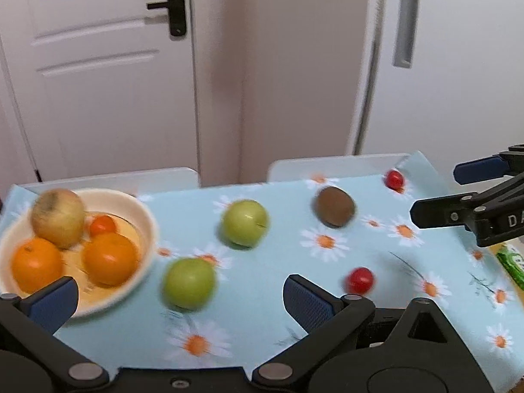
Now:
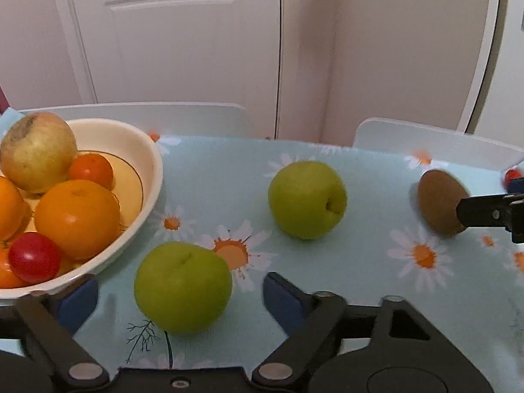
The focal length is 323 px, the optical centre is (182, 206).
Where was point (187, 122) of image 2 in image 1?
[155, 184]
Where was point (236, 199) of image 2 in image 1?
[200, 230]
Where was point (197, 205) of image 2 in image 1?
[176, 238]
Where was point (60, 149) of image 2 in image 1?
[80, 214]
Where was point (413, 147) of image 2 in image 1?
[311, 173]
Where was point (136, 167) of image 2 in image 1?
[130, 220]
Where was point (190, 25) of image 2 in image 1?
[115, 84]
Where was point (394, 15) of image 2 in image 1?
[292, 63]
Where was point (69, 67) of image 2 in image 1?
[7, 132]
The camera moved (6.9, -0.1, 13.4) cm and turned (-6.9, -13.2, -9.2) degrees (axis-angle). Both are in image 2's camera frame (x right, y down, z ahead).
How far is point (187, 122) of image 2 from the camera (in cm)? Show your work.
Match in image 1: (155, 184)
Lens distortion: small
With the camera's turn undone = (155, 184) rotated by (6.9, 13.2, 9.2) degrees = (237, 146)
Disparity in x = 237 − 187 = 50 px
Pixels from centre = 237 − 182 = 55 px
Depth = (focal length × move right − pixels from centre × move ahead) ÷ disparity = (323 × 6.9 − 55 × 13.4) ÷ 50 = (2228.7 − 737) ÷ 50 = 1491.7 ÷ 50 = 29.8 cm
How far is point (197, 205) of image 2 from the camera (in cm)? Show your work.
Match in image 1: (176, 238)
Lens distortion: small
With the camera's turn undone = (176, 238) rotated by (6.9, 13.2, 9.2) degrees = (249, 204)
Disparity in x = 249 − 197 = 52 px
Pixels from centre = 249 − 182 = 67 px
Depth = (focal length × move right − pixels from centre × move ahead) ÷ disparity = (323 × 6.9 − 67 × 13.4) ÷ 52 = (2228.7 − 897.8) ÷ 52 = 1330.9 ÷ 52 = 25.6 cm
